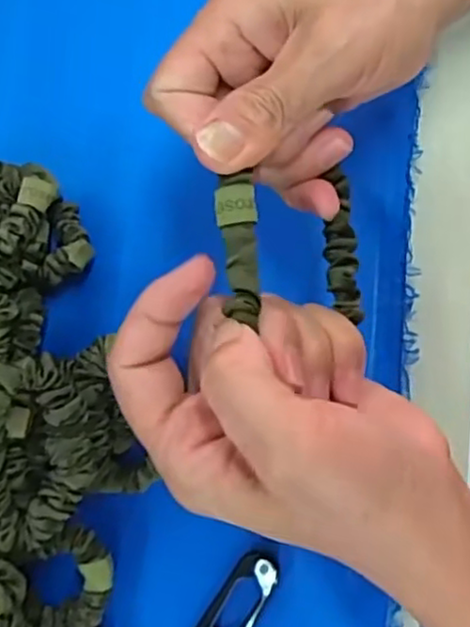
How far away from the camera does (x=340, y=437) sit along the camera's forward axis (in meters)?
0.21

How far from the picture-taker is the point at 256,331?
0.23 meters

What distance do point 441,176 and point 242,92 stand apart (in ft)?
0.43

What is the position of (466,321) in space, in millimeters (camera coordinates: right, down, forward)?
(109, 3, 311)

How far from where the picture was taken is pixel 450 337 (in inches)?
12.18

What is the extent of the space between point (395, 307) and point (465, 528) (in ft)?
0.38

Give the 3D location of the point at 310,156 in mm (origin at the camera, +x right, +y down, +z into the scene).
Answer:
(29, -61, 251)

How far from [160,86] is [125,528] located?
0.654 ft

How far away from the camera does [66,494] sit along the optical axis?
0.30 m

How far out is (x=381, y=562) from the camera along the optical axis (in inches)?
8.58

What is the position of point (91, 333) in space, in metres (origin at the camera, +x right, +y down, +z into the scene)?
(-0.068, 0.007, 0.336)

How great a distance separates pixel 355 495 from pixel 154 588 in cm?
15.7

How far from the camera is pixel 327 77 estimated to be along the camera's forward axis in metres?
0.22

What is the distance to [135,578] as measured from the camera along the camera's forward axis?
12.94 inches

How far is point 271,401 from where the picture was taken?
0.21 metres

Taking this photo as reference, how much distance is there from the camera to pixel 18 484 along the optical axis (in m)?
0.30
